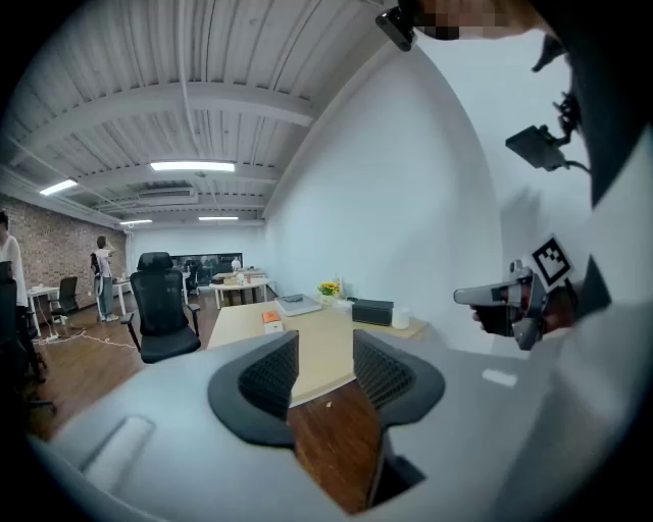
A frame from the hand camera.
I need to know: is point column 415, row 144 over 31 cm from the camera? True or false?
True
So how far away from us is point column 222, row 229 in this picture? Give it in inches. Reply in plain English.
Measured from the camera, point column 222, row 229 is 174.1 in away.
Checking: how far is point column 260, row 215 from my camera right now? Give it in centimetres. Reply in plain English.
In camera coordinates, point column 260, row 215 has a depth of 507.9 cm.
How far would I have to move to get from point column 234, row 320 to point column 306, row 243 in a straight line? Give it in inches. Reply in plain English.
The estimated distance from point column 306, row 243 to point column 234, row 320 is 53.8 in.
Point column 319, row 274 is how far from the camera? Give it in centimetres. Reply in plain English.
Point column 319, row 274 sits 175.6 cm from the camera.
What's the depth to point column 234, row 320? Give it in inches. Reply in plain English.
Point column 234, row 320 lies at roughly 33.6 in from the camera.
